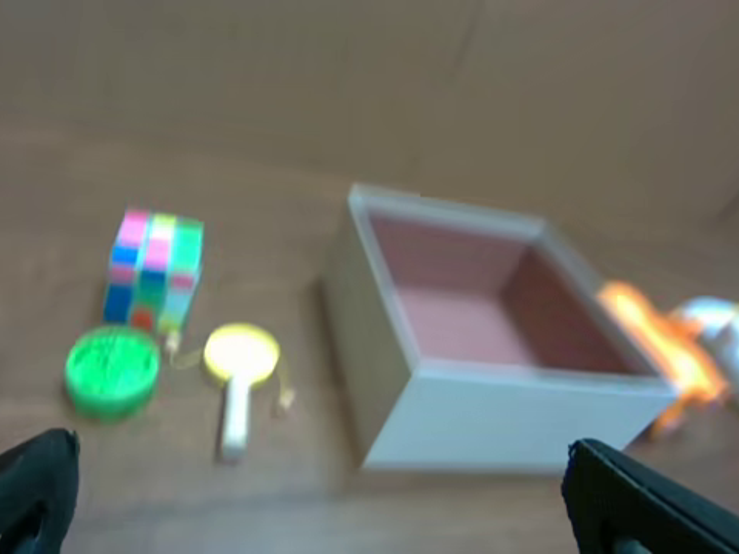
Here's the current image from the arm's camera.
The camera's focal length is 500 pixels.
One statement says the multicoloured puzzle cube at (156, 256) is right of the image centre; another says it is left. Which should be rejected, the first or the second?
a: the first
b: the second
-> a
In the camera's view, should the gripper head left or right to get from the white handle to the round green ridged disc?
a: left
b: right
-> a
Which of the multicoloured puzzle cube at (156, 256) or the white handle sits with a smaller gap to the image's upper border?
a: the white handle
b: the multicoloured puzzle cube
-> b
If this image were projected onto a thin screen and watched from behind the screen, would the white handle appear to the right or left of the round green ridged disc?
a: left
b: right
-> a
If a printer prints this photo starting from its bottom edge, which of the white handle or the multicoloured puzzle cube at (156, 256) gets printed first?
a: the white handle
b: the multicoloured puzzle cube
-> a
